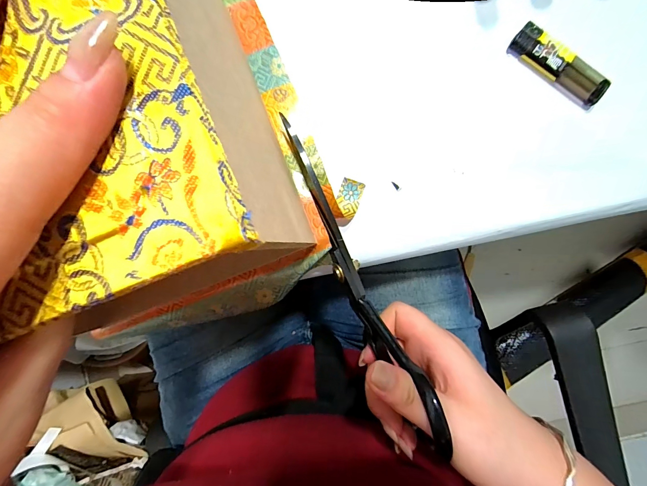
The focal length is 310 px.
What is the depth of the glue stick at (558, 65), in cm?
24.8
